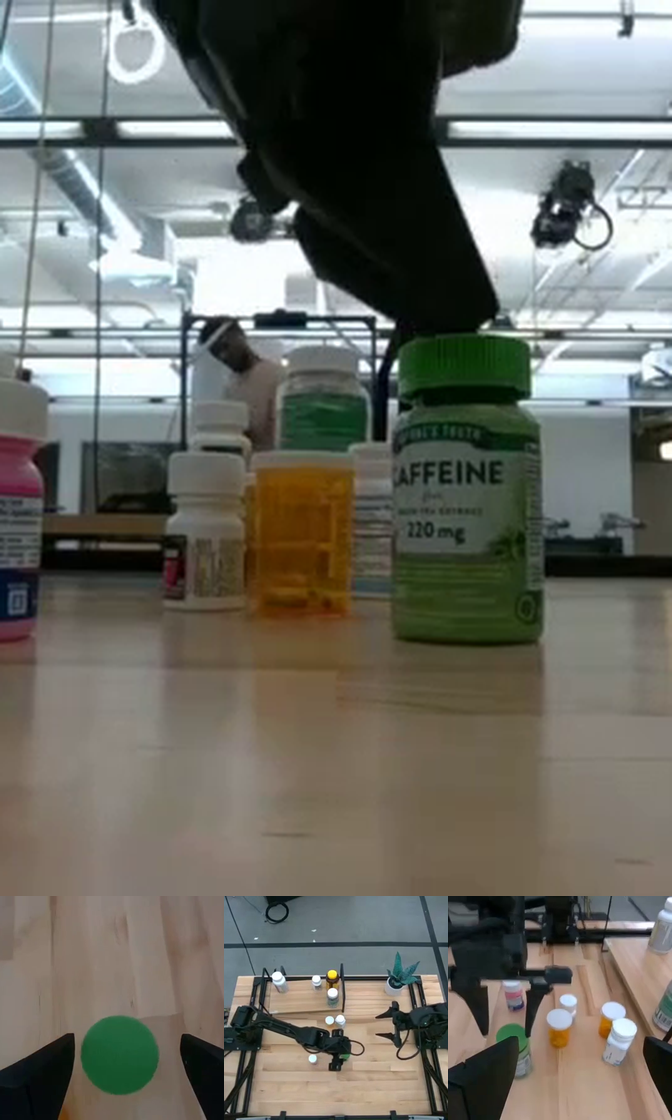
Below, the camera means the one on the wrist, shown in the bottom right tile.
Along the line the hand is pointing, how far ahead of the fingertips does the small white bottle at (567, 1003) lie?
A: 164 mm B: 270 mm
-> B
What is the distance that the fingertips are from the pink bottle at (513, 994)?
A: 1270 mm B: 2468 mm C: 336 mm D: 654 mm
-> C
Work out how far left or right the small white bottle at (567, 1003) is from the claw.
-> 5 mm left
